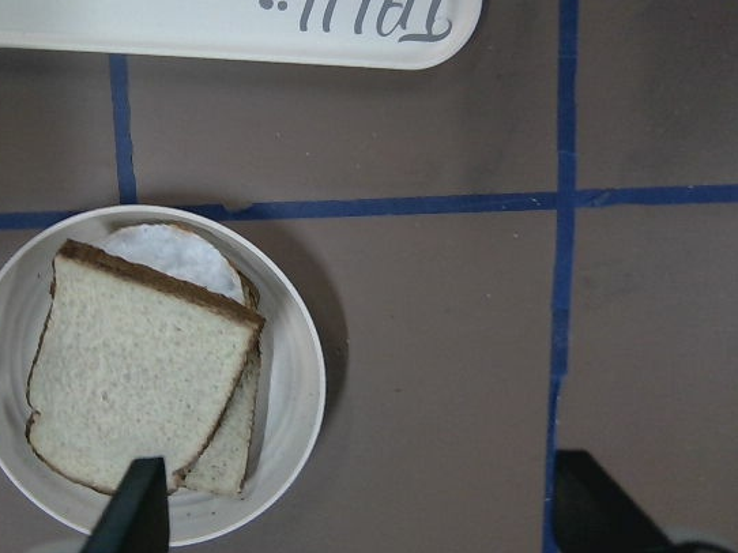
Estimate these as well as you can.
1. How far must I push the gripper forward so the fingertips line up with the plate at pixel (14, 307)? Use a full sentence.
The gripper's remaining advance to be level with the plate at pixel (14, 307) is 198 millimetres.
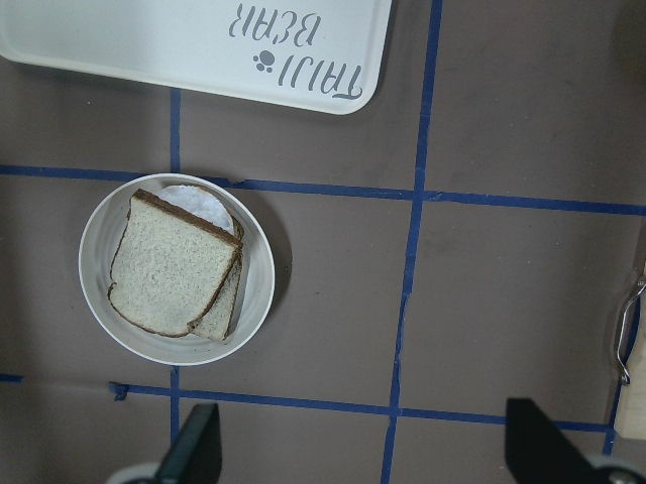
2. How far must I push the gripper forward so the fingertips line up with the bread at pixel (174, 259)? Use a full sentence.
The gripper's remaining advance to be level with the bread at pixel (174, 259) is 291 millimetres.
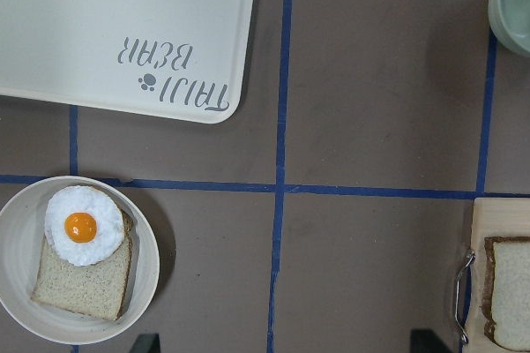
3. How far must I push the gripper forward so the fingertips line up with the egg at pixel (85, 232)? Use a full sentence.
The gripper's remaining advance to be level with the egg at pixel (85, 232) is 302 millimetres.
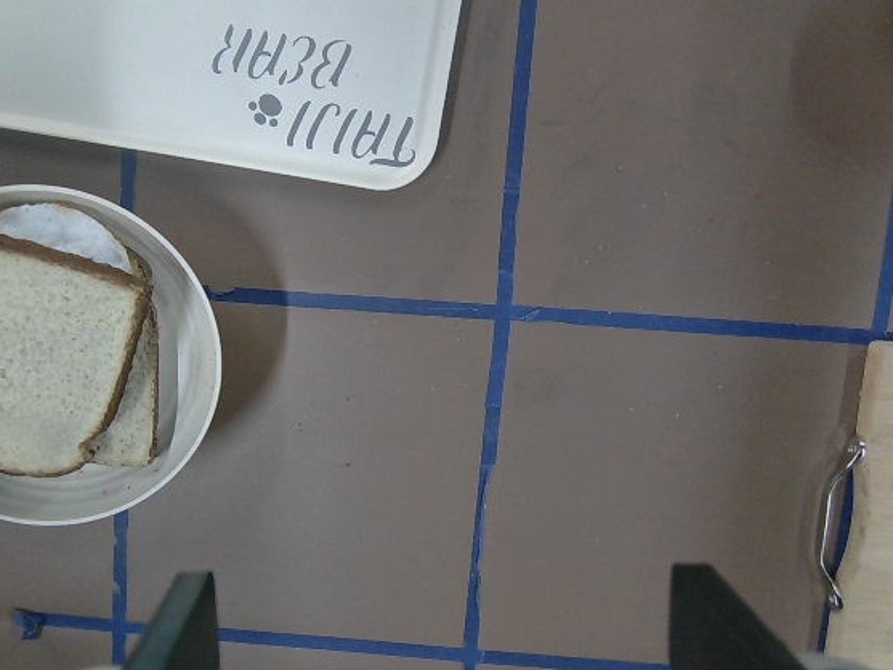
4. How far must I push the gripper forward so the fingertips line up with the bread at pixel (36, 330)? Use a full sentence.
The gripper's remaining advance to be level with the bread at pixel (36, 330) is 260 millimetres.
